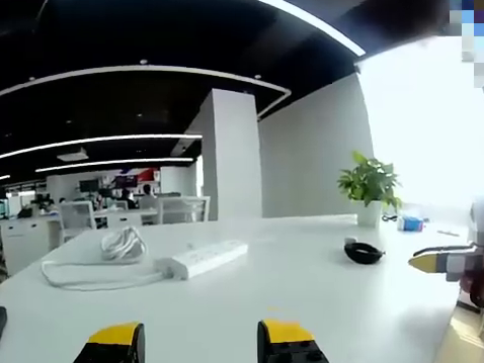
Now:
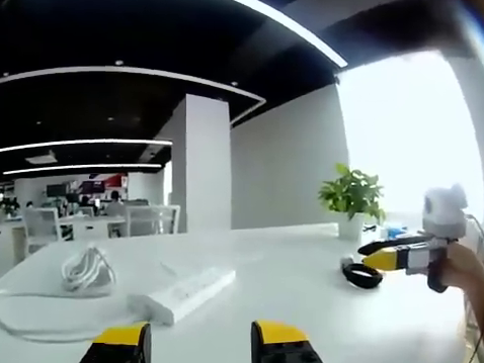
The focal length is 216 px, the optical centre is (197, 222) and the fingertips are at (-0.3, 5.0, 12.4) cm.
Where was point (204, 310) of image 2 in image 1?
[217, 273]
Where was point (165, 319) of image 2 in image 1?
[183, 274]
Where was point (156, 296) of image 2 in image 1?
[177, 257]
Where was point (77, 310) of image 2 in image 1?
[114, 272]
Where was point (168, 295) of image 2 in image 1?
[187, 257]
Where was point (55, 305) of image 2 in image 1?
[94, 269]
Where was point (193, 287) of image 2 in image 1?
[209, 254]
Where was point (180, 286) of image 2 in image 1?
[198, 252]
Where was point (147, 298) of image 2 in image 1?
[170, 260]
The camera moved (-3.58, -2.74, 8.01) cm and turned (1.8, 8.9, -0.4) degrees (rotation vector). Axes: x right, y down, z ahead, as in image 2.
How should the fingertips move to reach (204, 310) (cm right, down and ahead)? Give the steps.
In image 1: (217, 273)
Lens distortion: too large to triangulate
Estimated depth ≈ 29.1 cm
Right of the camera ≈ 0.9 cm
Down from the camera ≈ 12.7 cm
Offset = (right, down, depth) − fingertips = (0.9, 12.7, 29.1) − (-0.3, 5.0, 12.4) = (1.2, 7.7, 16.7) cm
Would the fingertips close on that exact spot? no
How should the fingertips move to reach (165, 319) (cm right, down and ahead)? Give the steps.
In image 1: (183, 274)
Lens distortion: too large to triangulate
Estimated depth ≈ 25.6 cm
Right of the camera ≈ -4.1 cm
Down from the camera ≈ 12.4 cm
Offset = (right, down, depth) − fingertips = (-4.1, 12.4, 25.6) − (-0.3, 5.0, 12.4) = (-3.8, 7.4, 13.2) cm
Would the fingertips close on that exact spot? no
